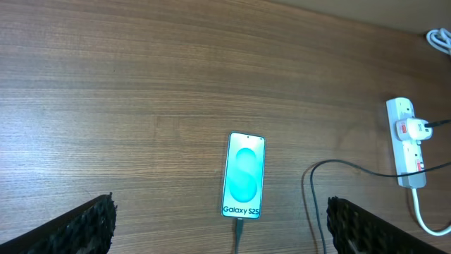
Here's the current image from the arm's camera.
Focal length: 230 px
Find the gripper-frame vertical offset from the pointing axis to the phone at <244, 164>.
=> It's 16.6 centimeters down in the gripper's frame.
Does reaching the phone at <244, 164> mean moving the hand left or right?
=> Right, as far as I can tell.
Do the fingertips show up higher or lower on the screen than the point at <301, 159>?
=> In the picture, the fingertips appear lower than the point at <301, 159>.
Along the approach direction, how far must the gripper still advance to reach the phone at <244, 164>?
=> I'd say 26.6 centimeters.
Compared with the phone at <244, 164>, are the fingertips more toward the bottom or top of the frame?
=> The fingertips are closer to the bottom edge than the phone at <244, 164>.
